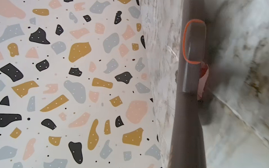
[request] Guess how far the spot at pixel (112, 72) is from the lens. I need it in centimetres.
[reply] 54.5cm from the camera.
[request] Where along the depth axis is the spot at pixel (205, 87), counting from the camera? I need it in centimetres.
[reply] About 20.9cm.
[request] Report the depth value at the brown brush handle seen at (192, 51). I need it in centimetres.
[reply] Looks like 13.4cm.
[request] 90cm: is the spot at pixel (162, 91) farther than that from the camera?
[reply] Nope.
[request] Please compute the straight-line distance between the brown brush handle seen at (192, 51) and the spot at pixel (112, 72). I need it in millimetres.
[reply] About 422mm.
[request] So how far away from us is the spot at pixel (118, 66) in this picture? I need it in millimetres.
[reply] Estimated at 552mm.
